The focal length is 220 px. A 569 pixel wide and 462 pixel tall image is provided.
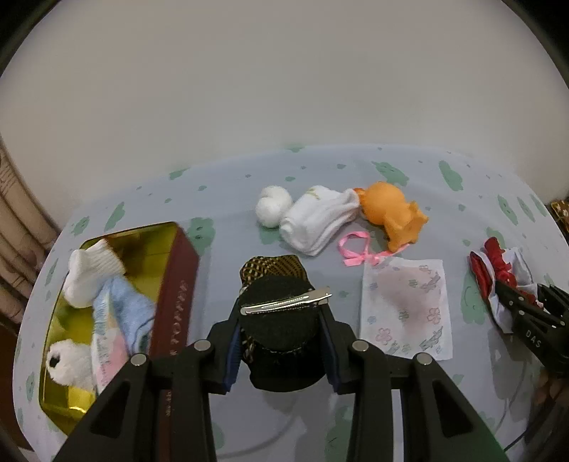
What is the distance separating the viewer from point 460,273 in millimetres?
174

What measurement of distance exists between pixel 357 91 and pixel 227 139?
21.9cm

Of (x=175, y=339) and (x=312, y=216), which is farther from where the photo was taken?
(x=312, y=216)

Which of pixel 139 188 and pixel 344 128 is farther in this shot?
pixel 139 188

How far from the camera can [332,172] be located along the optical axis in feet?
0.956

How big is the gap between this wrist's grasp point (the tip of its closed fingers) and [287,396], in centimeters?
7.8

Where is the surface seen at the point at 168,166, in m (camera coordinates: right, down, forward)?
(-0.209, -0.145, 0.348)

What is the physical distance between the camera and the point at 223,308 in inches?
7.42

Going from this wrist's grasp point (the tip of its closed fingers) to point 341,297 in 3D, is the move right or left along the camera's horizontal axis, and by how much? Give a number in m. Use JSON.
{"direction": "right", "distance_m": 0.053}

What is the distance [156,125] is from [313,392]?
1.364ft

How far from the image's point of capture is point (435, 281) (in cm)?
16.1

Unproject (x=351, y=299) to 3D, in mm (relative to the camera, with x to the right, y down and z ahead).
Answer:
(62, 47, 179)

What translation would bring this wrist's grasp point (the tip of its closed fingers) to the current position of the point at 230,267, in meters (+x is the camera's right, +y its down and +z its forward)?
(-0.051, -0.012, 0.087)

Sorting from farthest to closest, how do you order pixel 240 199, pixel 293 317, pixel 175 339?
1. pixel 240 199
2. pixel 175 339
3. pixel 293 317

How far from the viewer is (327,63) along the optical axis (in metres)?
0.221

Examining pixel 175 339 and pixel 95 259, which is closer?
pixel 175 339

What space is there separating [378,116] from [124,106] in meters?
0.422

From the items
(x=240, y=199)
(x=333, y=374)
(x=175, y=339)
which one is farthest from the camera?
(x=240, y=199)

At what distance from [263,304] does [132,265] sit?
22.2 centimetres

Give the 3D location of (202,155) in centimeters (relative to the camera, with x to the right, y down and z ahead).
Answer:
(-13.6, -15.5, 33.9)

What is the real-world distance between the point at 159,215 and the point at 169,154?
0.126m

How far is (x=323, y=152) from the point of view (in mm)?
321

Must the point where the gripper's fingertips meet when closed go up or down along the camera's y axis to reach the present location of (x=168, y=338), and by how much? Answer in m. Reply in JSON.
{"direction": "down", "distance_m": 0.035}

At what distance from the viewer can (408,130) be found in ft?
0.951

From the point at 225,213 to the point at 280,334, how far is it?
202 millimetres

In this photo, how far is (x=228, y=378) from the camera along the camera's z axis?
0.067 m

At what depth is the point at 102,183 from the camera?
1.167ft
